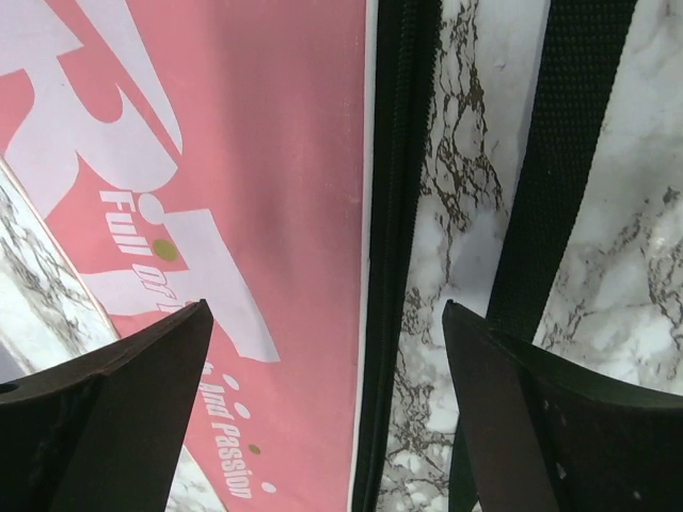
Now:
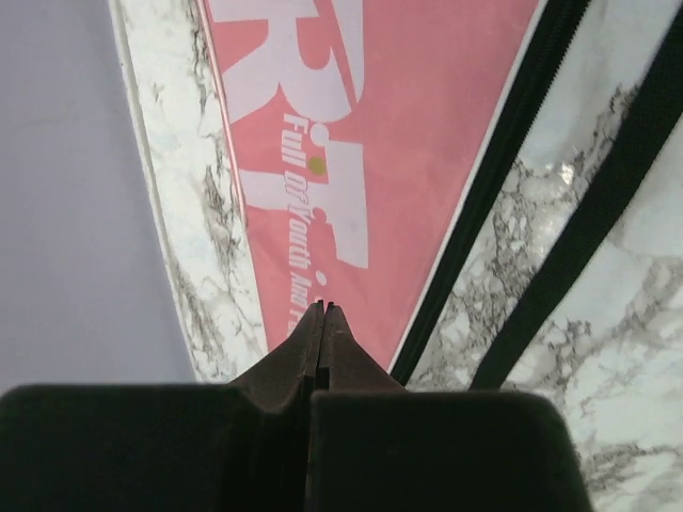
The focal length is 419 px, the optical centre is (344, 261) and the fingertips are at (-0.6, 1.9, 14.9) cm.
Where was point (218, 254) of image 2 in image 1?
[62, 341]
